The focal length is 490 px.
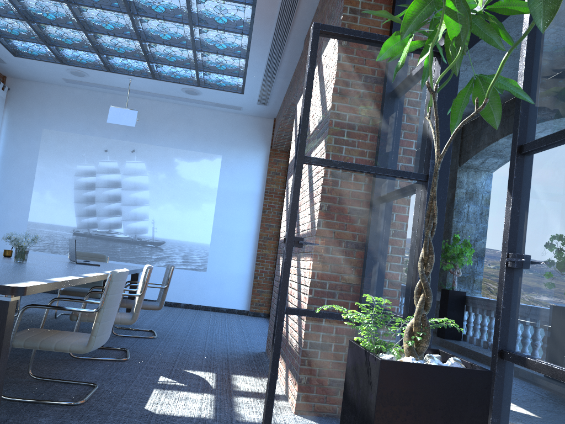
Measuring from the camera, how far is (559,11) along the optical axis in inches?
75.1

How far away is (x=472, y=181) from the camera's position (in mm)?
9439

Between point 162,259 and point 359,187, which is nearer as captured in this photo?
point 359,187

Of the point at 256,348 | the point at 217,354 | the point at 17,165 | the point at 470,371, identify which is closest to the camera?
the point at 470,371

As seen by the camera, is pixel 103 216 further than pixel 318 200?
Yes

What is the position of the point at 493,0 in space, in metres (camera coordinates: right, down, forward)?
(0.99, -1.09, 2.30)

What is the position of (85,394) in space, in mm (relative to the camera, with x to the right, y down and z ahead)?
(-1420, 1172, 3520)

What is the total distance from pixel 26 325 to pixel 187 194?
14.6 ft

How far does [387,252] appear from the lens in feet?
9.00

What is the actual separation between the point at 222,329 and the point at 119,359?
9.62 ft

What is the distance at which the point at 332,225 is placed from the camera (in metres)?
2.71

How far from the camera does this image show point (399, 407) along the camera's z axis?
1316 mm

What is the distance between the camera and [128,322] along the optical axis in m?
4.66

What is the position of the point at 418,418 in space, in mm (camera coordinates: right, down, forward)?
(368, 504, 1321)

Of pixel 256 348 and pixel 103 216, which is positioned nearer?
pixel 256 348

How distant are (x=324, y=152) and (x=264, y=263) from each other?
7103mm

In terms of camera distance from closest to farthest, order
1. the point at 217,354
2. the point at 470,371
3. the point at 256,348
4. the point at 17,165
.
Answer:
the point at 470,371 < the point at 217,354 < the point at 256,348 < the point at 17,165

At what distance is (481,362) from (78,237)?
7444 mm

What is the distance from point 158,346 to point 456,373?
4717 mm

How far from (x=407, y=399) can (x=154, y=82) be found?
330 inches

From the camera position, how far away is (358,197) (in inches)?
108

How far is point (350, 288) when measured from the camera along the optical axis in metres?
2.71

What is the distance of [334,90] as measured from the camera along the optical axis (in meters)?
2.75
